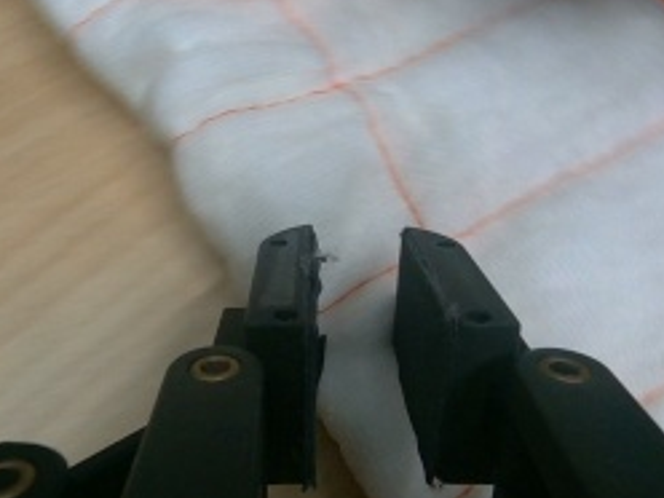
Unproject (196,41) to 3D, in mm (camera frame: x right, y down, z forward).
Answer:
(-32, -49, 135)

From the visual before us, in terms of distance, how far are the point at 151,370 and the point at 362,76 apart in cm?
8.3

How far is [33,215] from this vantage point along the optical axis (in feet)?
0.399

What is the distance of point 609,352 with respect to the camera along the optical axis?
0.113 m

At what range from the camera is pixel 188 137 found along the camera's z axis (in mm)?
120

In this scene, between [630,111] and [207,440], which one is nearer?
[207,440]

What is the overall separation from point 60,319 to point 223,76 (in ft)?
0.209

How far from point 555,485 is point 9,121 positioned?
13.3 cm

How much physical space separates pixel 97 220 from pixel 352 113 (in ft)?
0.193

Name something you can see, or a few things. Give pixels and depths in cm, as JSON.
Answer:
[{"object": "cloth", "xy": [539, 127], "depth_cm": 13.9}]

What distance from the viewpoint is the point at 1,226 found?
0.120 metres

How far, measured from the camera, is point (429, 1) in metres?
0.155

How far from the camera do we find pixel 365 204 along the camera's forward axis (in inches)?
4.26

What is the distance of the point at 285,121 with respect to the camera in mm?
117

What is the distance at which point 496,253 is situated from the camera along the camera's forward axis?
0.405ft

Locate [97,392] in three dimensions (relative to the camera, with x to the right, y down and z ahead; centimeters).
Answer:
(-4.4, 2.7, 10.6)

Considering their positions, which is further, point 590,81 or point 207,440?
point 590,81

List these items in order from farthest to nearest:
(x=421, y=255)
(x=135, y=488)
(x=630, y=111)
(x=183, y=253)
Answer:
1. (x=630, y=111)
2. (x=183, y=253)
3. (x=421, y=255)
4. (x=135, y=488)
